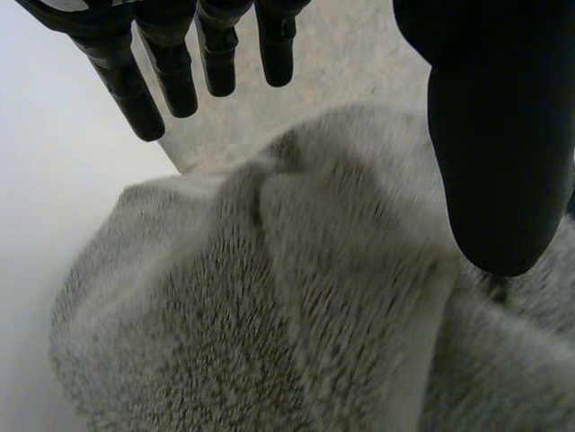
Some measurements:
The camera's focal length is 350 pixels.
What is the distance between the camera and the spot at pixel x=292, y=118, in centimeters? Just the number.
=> 60
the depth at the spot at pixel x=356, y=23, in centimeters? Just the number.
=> 55
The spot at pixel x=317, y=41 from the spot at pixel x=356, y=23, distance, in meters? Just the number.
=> 0.07
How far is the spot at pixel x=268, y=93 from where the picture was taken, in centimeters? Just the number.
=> 58
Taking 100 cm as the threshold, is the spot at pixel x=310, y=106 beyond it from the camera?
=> No.
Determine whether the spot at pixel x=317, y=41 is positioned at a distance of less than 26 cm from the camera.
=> No.
